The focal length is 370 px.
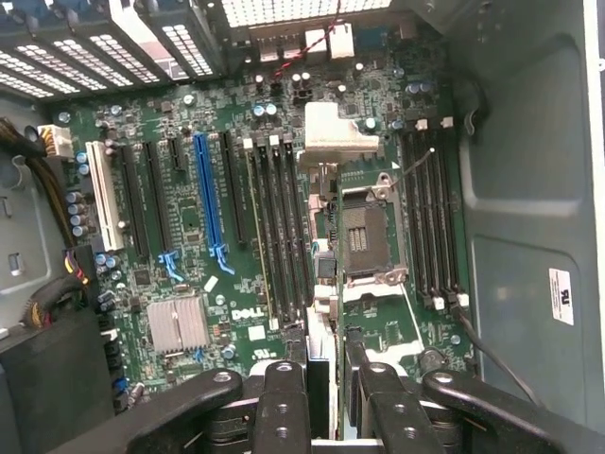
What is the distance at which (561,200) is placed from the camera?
0.661 ft

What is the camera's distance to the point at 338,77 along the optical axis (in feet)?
0.977

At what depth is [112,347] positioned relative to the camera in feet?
1.007

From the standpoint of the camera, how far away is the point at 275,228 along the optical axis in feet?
0.993

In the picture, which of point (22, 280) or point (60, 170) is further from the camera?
point (60, 170)

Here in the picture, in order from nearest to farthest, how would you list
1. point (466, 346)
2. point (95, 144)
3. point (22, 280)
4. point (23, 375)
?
1. point (23, 375)
2. point (22, 280)
3. point (95, 144)
4. point (466, 346)

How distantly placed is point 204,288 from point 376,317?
0.484 ft

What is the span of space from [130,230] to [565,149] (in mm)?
300

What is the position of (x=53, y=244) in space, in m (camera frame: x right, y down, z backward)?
(-0.194, 0.010, -0.288)

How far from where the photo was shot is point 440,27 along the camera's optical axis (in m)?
0.245

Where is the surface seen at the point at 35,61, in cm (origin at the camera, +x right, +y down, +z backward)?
(-15.9, -10.2, -22.0)

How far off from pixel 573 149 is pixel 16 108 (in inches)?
14.14

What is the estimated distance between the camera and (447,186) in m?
0.306

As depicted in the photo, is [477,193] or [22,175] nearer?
[22,175]

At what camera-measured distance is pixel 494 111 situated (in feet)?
0.834

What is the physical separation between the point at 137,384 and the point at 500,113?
0.353 m

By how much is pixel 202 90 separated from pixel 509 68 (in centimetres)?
22.0

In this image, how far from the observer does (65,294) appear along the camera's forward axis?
0.251 meters

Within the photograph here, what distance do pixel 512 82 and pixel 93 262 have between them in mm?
335

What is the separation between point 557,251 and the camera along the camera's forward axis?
208 mm

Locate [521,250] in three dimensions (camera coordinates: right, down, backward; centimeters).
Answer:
(14.4, 1.2, -24.2)

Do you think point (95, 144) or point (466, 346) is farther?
point (466, 346)

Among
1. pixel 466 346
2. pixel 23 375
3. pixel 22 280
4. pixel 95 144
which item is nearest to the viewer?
pixel 23 375
